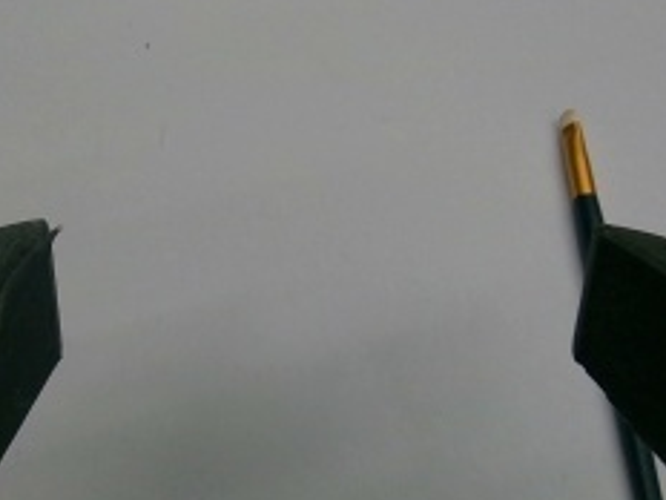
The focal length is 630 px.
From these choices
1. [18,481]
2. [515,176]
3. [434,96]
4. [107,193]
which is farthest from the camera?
[434,96]

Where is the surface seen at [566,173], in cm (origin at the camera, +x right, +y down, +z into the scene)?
(8.1, -2.7, 22.9)

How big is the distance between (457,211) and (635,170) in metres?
0.070

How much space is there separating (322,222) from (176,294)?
0.175 feet

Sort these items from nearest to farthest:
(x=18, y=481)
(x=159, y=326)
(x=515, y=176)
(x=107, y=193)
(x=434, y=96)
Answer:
(x=18, y=481)
(x=159, y=326)
(x=107, y=193)
(x=515, y=176)
(x=434, y=96)

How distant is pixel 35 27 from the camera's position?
0.832 feet

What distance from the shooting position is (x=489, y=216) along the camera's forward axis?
21.4cm

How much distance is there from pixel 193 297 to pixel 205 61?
0.114 m

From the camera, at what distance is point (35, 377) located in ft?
0.272

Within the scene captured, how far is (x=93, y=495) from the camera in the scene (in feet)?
0.483

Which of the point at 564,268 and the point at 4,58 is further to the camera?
the point at 4,58

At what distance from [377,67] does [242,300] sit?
0.405ft

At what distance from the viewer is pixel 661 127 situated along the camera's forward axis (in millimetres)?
249

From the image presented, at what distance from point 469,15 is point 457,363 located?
0.174m

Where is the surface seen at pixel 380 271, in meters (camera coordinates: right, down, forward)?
(0.014, 0.006, 0.197)

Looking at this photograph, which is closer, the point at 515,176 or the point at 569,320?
the point at 569,320

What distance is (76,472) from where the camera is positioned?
150 millimetres

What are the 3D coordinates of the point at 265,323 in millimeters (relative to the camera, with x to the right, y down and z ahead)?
(-20, 21, 181)

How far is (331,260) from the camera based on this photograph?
0.646ft

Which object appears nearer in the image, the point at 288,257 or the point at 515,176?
the point at 288,257

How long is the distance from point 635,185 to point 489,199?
2.11 inches

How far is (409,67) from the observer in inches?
10.16

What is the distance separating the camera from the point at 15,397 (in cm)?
7.7
